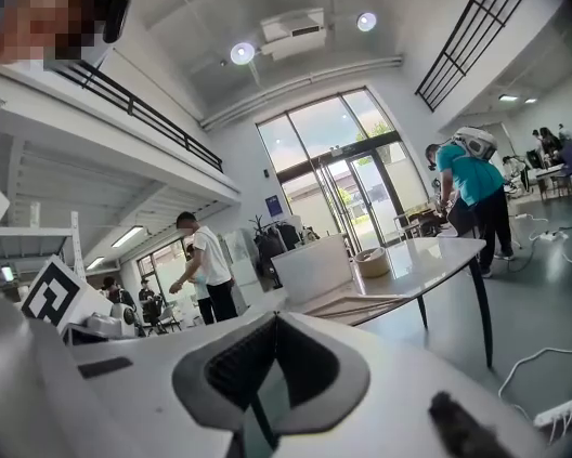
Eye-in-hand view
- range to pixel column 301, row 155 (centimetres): 410
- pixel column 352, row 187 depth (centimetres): 394
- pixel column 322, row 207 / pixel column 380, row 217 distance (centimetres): 149
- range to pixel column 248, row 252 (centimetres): 342
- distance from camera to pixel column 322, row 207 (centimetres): 400
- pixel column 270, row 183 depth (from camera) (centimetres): 389
